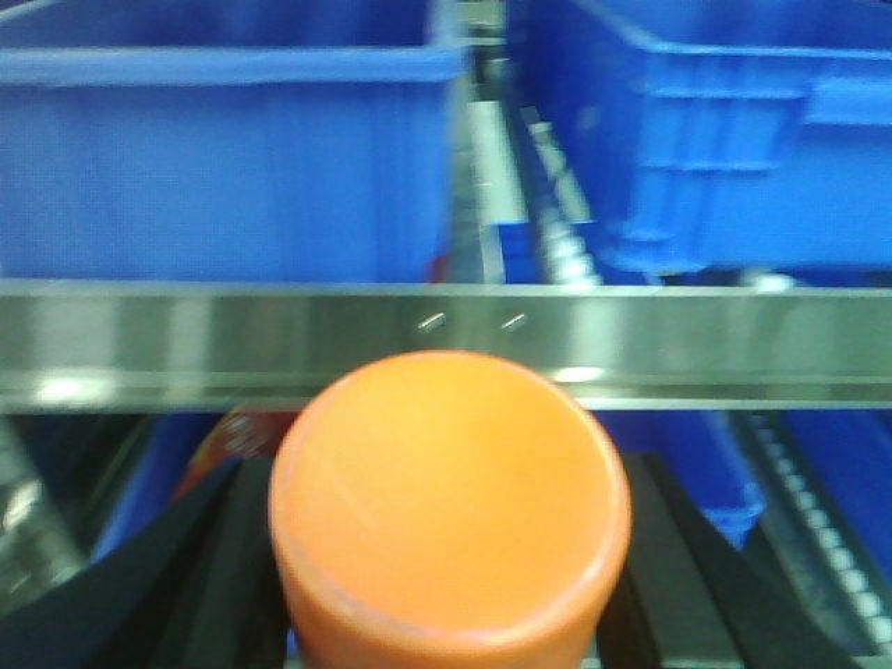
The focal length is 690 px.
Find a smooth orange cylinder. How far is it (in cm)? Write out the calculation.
Position in the image: (449, 503)
Endpoints: (269, 509), (630, 509)
Apparent size = 630 - 269 = 361 px
Physical size ≈ 4.7 cm
Depth = focal length · physical size / apparent size = 690 · 4.7 / 361 = 9.0 cm
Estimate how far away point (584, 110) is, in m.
0.60
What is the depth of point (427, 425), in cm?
9.8
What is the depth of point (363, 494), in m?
0.09
